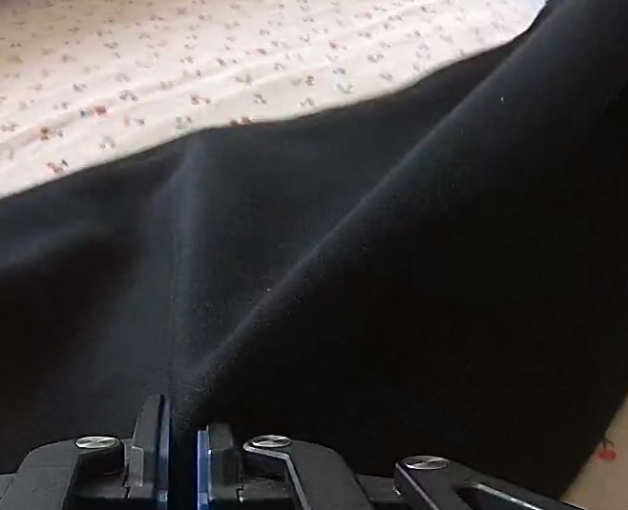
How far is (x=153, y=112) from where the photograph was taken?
0.421 meters

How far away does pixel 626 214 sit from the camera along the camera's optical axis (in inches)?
11.98

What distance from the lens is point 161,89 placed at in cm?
45.1

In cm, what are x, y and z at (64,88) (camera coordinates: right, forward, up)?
(-16.7, 45.4, 11.4)

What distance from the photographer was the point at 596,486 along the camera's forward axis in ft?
0.662

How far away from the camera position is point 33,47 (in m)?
0.541

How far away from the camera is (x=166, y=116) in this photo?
414mm

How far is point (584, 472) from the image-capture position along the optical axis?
7.97 inches

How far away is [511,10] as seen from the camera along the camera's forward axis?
0.658 meters
